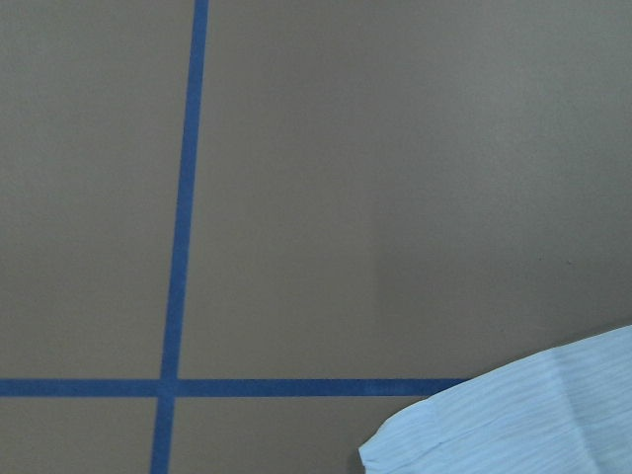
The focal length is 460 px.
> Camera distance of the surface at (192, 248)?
28.8 centimetres.
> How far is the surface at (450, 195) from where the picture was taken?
31.4 centimetres.
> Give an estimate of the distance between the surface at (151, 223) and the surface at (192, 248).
3.0 centimetres.
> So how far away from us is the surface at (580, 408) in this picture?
28.1 centimetres.
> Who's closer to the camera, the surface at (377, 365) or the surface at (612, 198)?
The surface at (377, 365).
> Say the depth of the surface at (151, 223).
29.0 centimetres.
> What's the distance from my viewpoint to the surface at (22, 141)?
29.6 centimetres.
